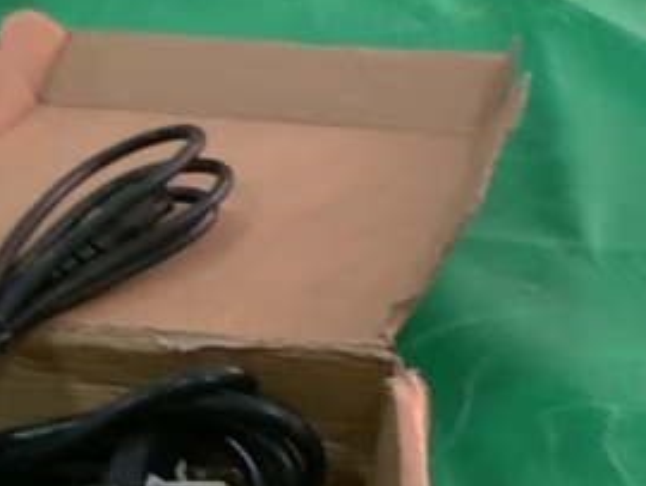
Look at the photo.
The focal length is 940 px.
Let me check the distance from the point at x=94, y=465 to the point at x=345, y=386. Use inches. I get 2.7 in.
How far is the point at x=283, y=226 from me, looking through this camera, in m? Roughly 0.347 m.
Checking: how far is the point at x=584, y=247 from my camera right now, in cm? I'd estimate 35.7 cm.
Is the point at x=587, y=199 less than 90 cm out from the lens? yep
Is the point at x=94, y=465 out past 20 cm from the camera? yep
